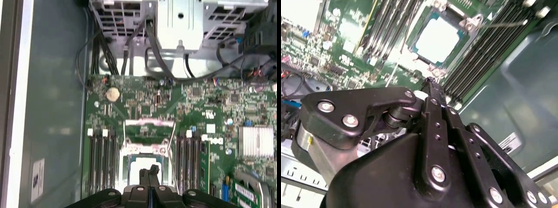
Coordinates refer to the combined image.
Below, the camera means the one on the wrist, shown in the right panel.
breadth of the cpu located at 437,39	43 mm.
